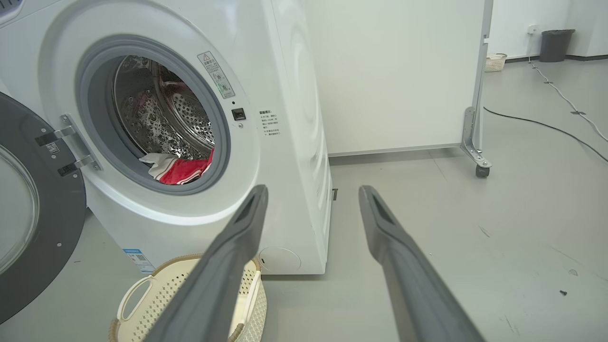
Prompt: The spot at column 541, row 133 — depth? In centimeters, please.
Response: Approximately 108.7 centimeters.

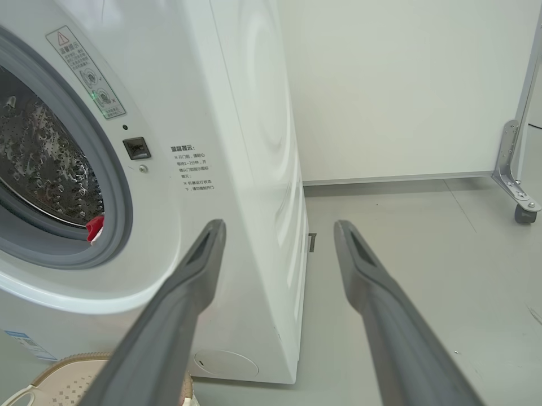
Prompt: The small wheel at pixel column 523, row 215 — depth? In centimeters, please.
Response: Approximately 72.4 centimeters.

